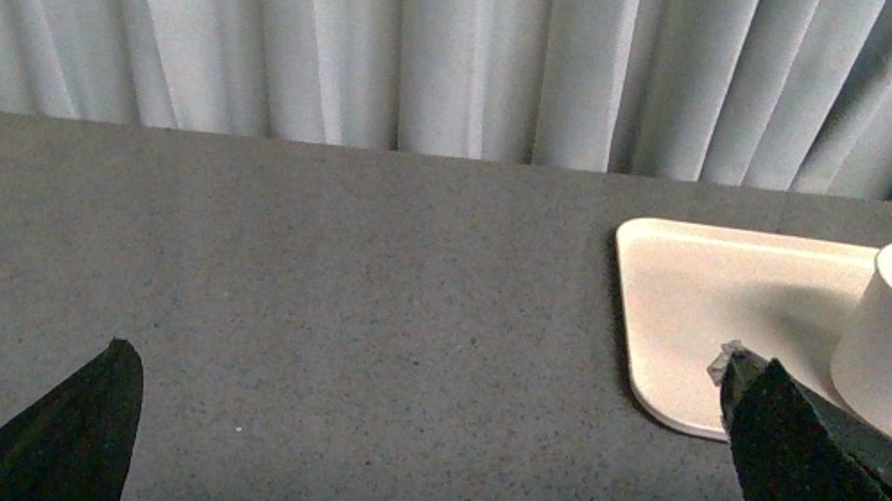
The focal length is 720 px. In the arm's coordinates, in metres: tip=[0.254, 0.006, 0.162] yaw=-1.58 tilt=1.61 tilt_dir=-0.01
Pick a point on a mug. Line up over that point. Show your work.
Mug: pixel (885, 355)
Going straight down, the gripper lands: below the picture
Error right in the picture: about 0.284 m
Error up in the picture: about 0.229 m
Picture right, in the arm's axes = (cos(yaw), sin(yaw)) = (cos(-1.58), sin(-1.58)) = (-0.009, -1.000)
Picture up, in the arm's axes = (-sin(yaw), cos(yaw)) = (1.000, -0.009)
Move = error right * picture right + error up * picture up = 0.284 * (-0.009, -1.000) + 0.229 * (1.000, -0.009) = (0.226, -0.286) m
New position = tip + move = (0.254, 0.006) + (0.226, -0.286) = (0.480, -0.280) m
Length of the move = sqrt(0.226^2 + (-0.286)^2) = 0.365 m
Lined up before moving (within 0.02 m)? 0.365 >= 0.02, so no
